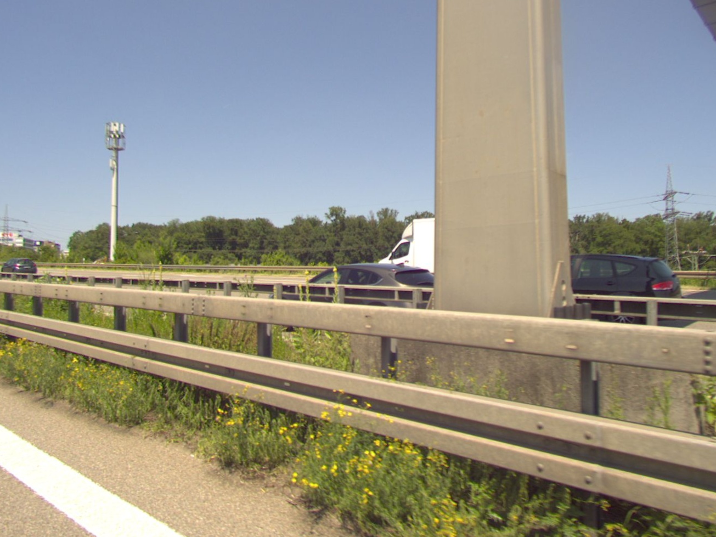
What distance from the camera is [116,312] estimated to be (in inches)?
342

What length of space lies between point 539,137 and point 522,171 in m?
0.28

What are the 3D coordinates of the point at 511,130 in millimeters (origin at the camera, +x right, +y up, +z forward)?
(1225, 1074, 4325)

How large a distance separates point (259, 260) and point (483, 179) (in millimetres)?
47129

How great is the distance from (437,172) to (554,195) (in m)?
1.11

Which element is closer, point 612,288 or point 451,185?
point 451,185

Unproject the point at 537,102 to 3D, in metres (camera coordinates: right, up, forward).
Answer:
(1.40, 1.25, 4.19)

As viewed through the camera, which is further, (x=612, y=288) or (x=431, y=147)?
(x=612, y=288)

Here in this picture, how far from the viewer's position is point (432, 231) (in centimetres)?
481

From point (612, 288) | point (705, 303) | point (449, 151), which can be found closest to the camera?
point (449, 151)

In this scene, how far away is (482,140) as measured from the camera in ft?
14.8

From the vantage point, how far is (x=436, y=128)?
15.7ft

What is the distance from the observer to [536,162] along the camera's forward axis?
4186 mm

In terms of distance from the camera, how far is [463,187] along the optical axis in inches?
183

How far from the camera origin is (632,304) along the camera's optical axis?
36.8 ft

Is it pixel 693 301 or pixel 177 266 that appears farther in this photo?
pixel 177 266

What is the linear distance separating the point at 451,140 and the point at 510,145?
57 centimetres

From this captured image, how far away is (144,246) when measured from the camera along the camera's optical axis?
68.3m

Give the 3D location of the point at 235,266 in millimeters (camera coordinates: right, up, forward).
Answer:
(-9744, 177, 43673)

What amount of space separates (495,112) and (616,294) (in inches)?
328

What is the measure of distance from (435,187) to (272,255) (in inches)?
1815

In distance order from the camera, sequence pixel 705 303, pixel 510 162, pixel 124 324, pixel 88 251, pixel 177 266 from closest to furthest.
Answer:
pixel 510 162 < pixel 705 303 < pixel 124 324 < pixel 177 266 < pixel 88 251

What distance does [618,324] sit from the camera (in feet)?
8.38
